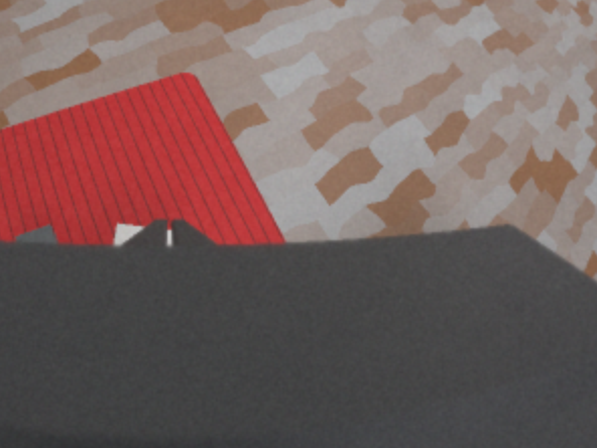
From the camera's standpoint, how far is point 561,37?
0.512m

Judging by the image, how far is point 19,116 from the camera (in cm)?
28.0

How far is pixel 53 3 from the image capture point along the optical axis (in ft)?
1.066

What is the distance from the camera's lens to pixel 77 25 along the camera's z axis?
12.71 inches

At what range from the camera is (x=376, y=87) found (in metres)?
0.378

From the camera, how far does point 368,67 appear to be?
0.385m

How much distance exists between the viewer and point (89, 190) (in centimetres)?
27.7

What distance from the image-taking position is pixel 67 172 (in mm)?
277

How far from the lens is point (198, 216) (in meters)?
0.293
